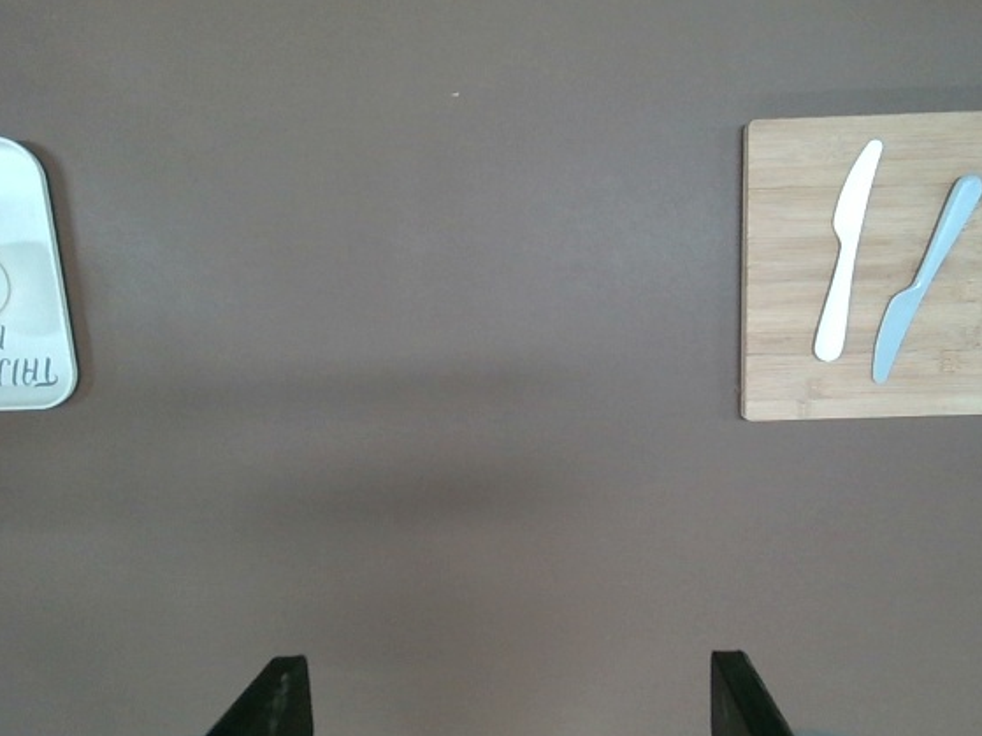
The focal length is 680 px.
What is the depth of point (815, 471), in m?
0.583
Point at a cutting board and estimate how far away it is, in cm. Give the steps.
Location: (979, 353)
Edges: (923, 114), (931, 414)
Apparent size = sqrt((931 - 923)^2 + (414 - 114)^2) = 300 px
Real size: about 23.7 cm
Distance from the camera = focal length * real size / apparent size = 680 * 23.7 / 300 = 53.7 cm
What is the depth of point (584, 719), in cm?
62.9
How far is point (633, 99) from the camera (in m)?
0.534
